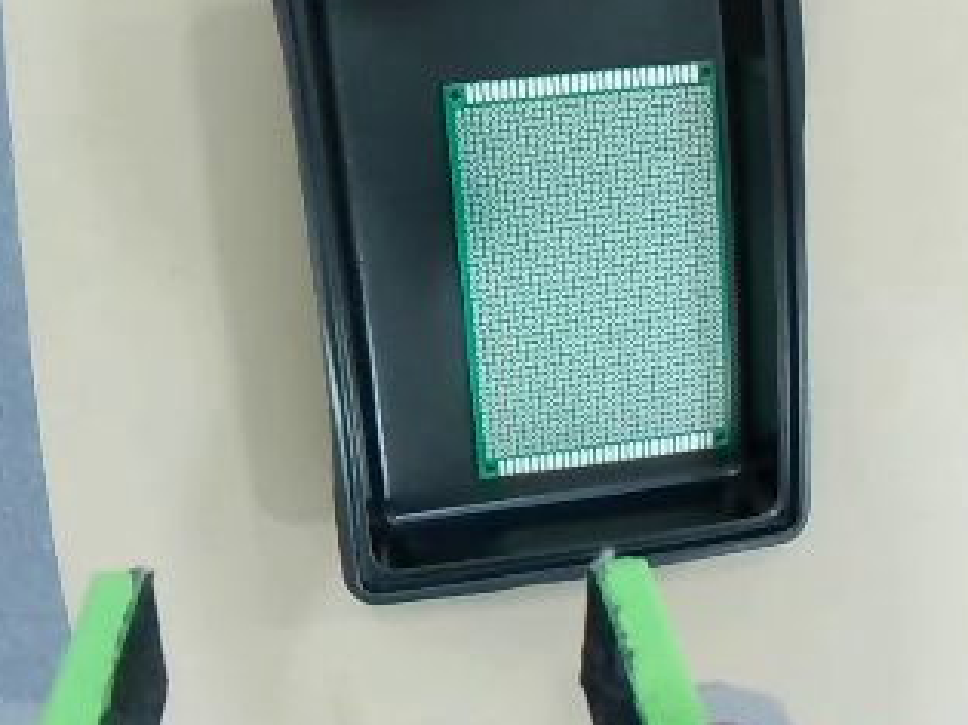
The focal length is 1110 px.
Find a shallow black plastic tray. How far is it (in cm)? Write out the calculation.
Position in the image: (404, 1)
Edge pixels: (314, 264), (799, 203)
Apparent size = sqrt((799 - 314)^2 + (264 - 203)^2) = 489 px
Real size ≈ 13.3 cm
Depth = focal length * real size / apparent size = 1110 * 13.3 / 489 = 30.2 cm
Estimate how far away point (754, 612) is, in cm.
35.2
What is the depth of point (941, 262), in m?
0.325
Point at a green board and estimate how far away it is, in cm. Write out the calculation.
Position in the image: (594, 231)
Edge pixels: (578, 71), (615, 459)
Apparent size = sqrt((615 - 578)^2 + (459 - 71)^2) = 390 px
Real size ≈ 11.9 cm
Depth = focal length * real size / apparent size = 1110 * 11.9 / 390 = 33.9 cm
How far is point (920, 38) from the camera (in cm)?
30.8
